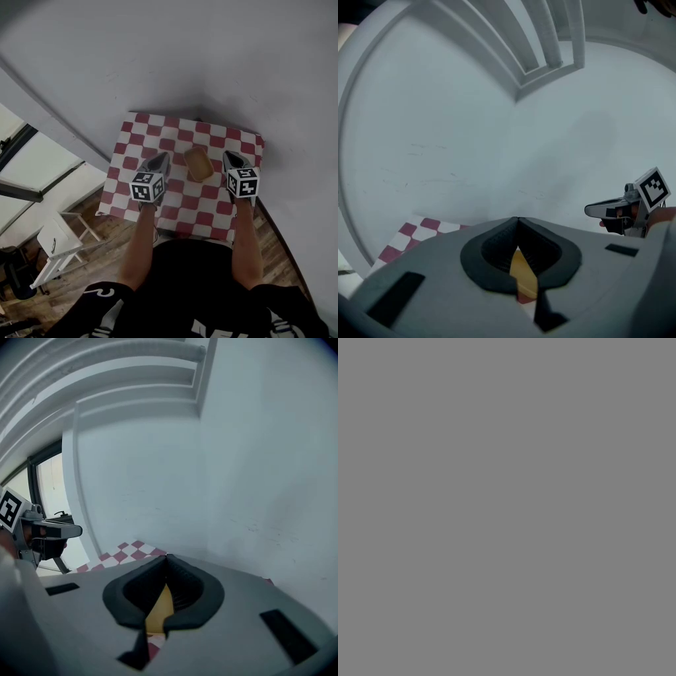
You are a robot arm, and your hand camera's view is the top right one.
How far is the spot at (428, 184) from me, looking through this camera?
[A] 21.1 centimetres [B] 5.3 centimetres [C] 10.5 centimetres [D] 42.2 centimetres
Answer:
[D] 42.2 centimetres
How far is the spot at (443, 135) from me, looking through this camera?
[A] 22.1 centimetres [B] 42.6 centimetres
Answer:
[B] 42.6 centimetres
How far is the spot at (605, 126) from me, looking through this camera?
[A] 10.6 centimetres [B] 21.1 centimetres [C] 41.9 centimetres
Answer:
[C] 41.9 centimetres
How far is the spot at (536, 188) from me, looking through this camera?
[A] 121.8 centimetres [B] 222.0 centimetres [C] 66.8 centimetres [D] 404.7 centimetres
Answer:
[C] 66.8 centimetres
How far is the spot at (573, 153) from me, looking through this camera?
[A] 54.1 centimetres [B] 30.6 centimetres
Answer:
[A] 54.1 centimetres
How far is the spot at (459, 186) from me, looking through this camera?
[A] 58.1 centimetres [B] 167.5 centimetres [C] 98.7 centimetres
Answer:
[A] 58.1 centimetres
